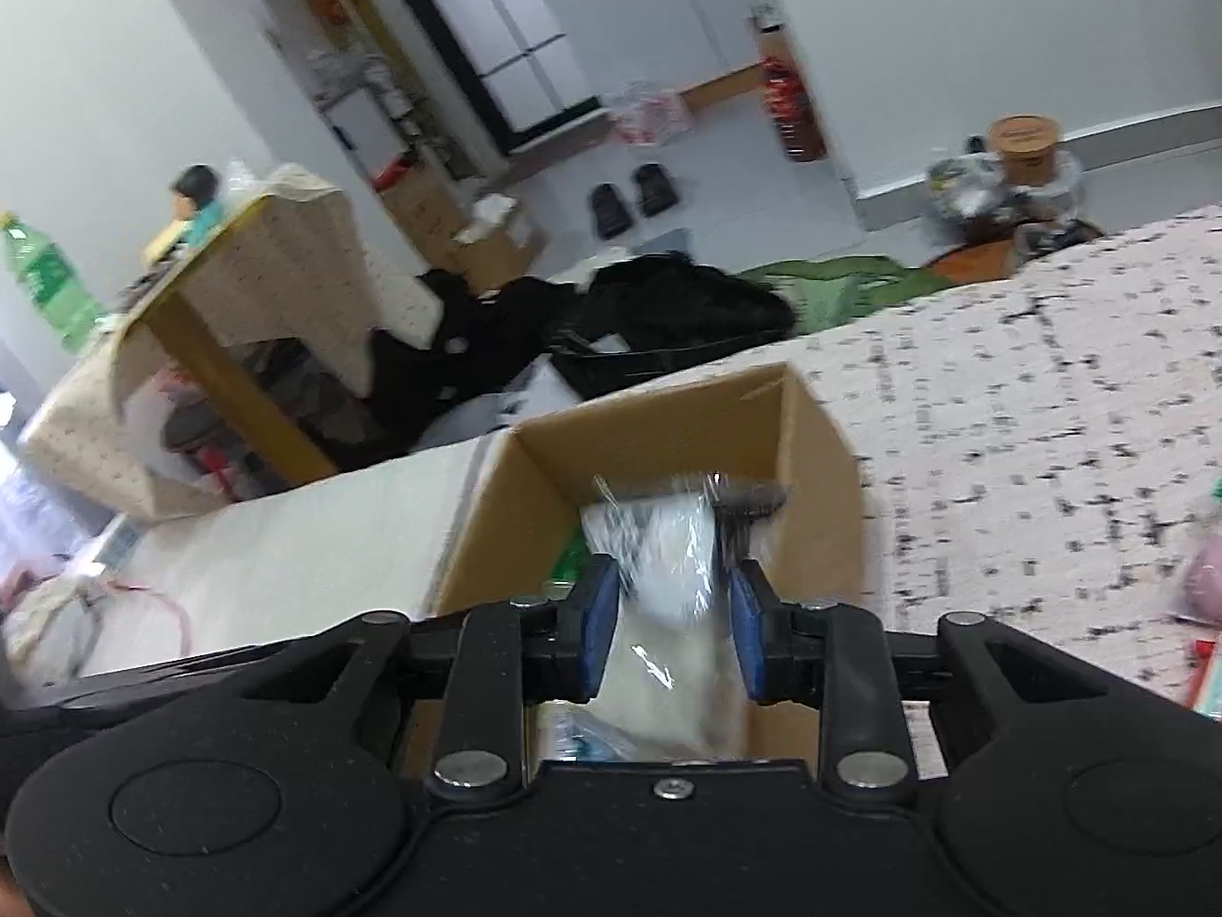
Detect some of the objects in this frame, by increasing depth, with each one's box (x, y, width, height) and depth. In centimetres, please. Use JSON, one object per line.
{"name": "cardboard box", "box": [437, 363, 427, 400], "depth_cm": 30.2}
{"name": "brown round container", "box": [988, 114, 72, 73], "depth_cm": 103.6}
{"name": "black bag", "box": [551, 254, 245, 145], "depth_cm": 110.1}
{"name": "cardboard box", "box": [381, 165, 85, 107], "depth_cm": 180.2}
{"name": "black shoe", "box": [634, 163, 46, 54], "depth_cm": 181.2}
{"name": "cardboard box", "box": [452, 202, 95, 93], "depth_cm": 182.4}
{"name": "black shoe", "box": [589, 183, 45, 58], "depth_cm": 183.5}

